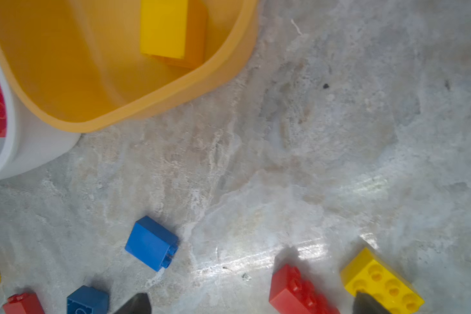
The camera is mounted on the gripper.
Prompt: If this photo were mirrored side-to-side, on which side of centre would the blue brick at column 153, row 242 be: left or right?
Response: Right

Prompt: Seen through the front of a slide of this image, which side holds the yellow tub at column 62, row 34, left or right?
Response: Left

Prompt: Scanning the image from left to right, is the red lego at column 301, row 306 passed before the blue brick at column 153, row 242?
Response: No

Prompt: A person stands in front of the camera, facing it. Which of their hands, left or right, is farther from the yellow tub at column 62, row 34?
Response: Left

